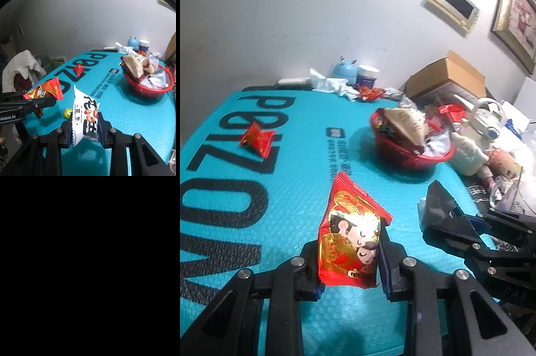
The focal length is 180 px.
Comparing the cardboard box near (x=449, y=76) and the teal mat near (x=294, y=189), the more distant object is the cardboard box.
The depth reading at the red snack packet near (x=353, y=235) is four inches.
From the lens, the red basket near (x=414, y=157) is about eleven inches away.
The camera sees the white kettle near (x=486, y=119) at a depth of twelve inches.
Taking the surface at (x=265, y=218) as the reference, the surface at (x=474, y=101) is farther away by twelve inches.
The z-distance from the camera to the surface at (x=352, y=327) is five inches.
